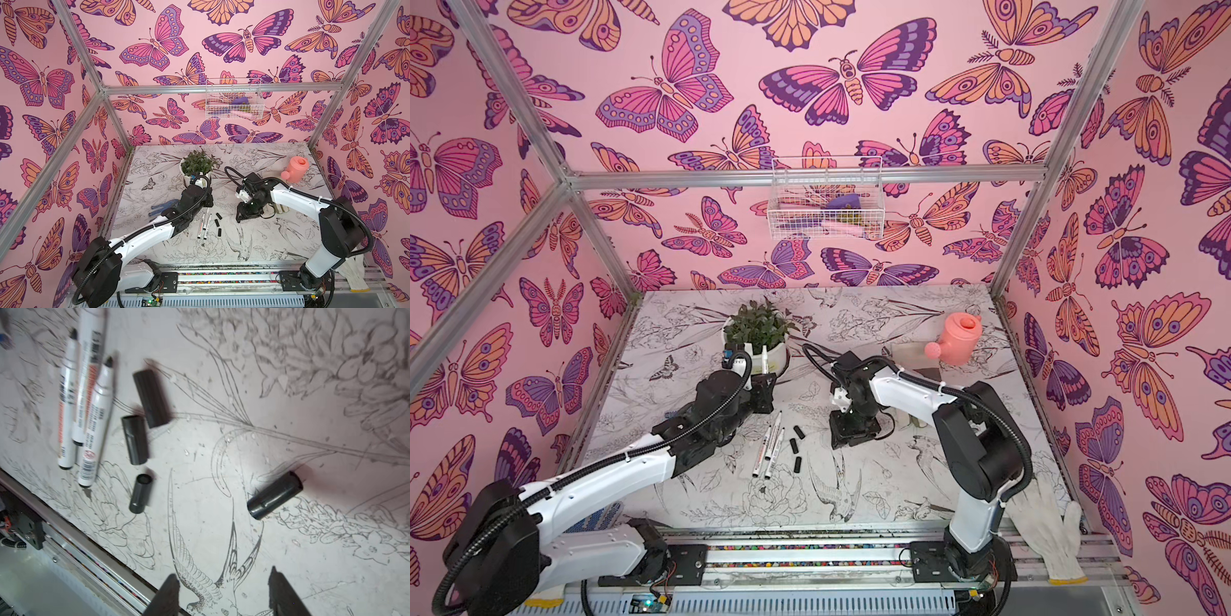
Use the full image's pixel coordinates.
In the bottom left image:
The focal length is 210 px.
Operator: Quick one: lateral offset from the jaws to the lone black cap at (275, 495)?
Robot: Right: 3 centimetres.
Operator: Give me the range from the camera to the lone black cap at (275, 495).
Robot: Approx. 12 centimetres.
Operator: up or down in the picture so the gripper points at the lone black cap at (275, 495)
Robot: Up.
